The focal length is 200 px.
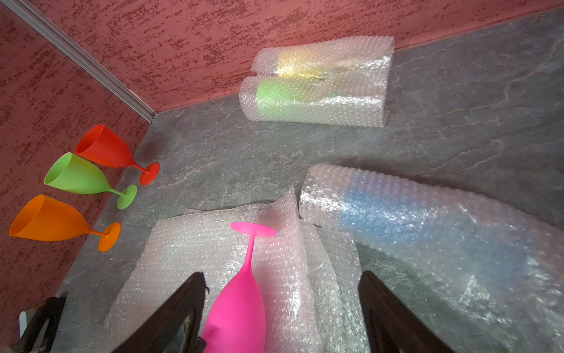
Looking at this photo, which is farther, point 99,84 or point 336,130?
point 99,84

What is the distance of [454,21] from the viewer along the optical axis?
1.355 feet

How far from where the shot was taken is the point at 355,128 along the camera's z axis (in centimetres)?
39.9

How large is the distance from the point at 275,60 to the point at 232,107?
0.648 ft

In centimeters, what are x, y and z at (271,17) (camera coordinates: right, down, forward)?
(-1.5, -33.5, 45.7)

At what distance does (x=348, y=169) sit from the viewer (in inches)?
10.83

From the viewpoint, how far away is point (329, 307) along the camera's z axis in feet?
0.83

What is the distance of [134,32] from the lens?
546mm

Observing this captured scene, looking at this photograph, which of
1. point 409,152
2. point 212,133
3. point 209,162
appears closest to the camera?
point 409,152

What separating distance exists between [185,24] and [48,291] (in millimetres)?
783

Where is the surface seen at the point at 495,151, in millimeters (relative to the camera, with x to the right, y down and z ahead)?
(315, -29, 287)

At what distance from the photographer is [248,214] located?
14.67 inches

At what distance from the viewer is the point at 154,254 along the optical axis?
0.41m

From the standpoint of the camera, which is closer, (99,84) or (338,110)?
(338,110)

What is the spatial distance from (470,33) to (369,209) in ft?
1.44

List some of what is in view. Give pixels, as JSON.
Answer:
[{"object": "pink wine glass", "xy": [238, 306]}, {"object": "blue glass", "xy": [412, 214]}]

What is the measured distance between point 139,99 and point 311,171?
82.2cm

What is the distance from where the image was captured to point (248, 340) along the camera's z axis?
22.0 centimetres
